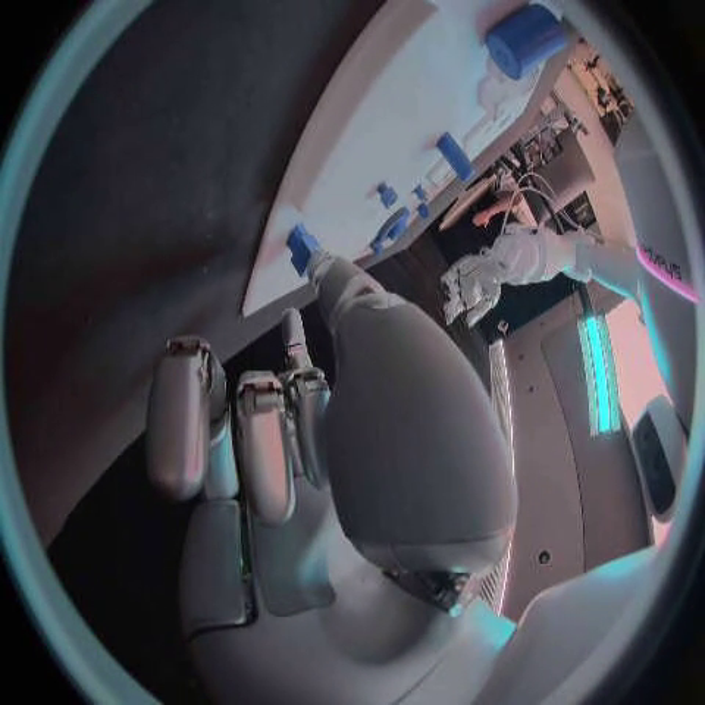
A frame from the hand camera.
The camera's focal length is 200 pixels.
| the surface at 431,279 camera range | 176.0 cm. |
| closer to viewer the surface at 489,179 vs the surface at 213,196 | The surface at 213,196. |
| the surface at 213,191 vs the surface at 316,225 farther | The surface at 316,225. |
| nearest to cam (the surface at 244,263|the surface at 203,212) | The surface at 203,212. |
| the surface at 213,196 / the surface at 213,191 distance | 0.2 cm. |
| Euclidean the surface at 244,263–the surface at 489,179 | 176.2 cm. |
